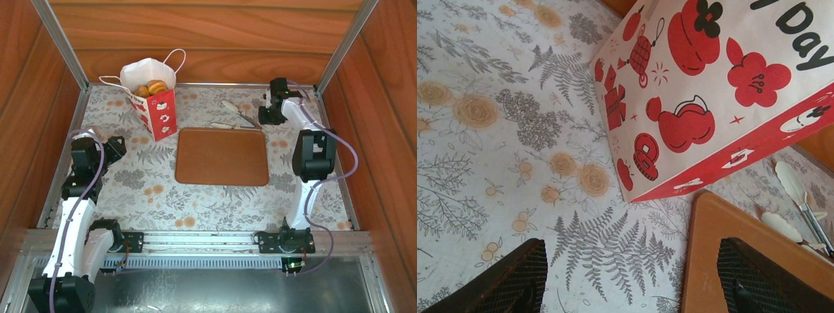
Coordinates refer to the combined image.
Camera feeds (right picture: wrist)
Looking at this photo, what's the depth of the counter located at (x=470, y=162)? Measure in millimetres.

271 mm.

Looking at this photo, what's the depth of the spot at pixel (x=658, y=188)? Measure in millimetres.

310 mm.

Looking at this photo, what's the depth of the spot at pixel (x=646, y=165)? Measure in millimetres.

303 mm.

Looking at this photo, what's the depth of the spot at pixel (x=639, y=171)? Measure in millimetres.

313 mm.

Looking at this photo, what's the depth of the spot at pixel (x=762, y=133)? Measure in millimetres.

236 mm.

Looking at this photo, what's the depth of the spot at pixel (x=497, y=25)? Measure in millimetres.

352 mm.

